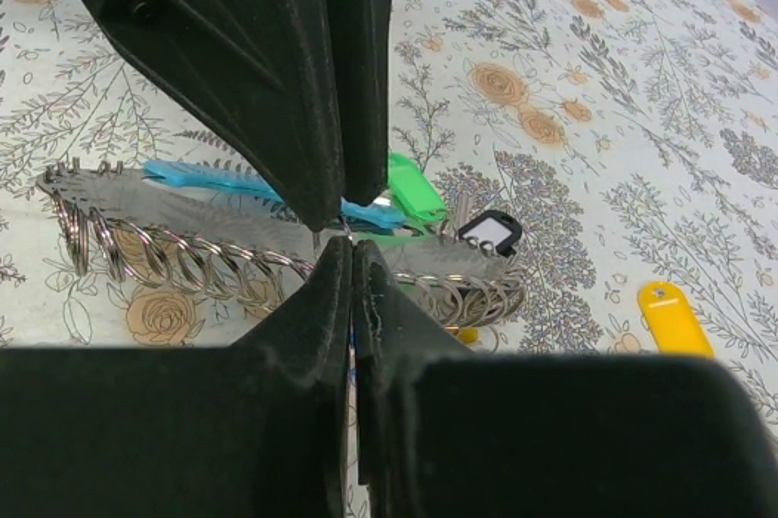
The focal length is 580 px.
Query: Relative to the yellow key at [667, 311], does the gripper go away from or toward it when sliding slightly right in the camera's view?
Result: toward
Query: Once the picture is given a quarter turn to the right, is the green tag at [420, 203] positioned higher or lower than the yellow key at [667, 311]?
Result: higher
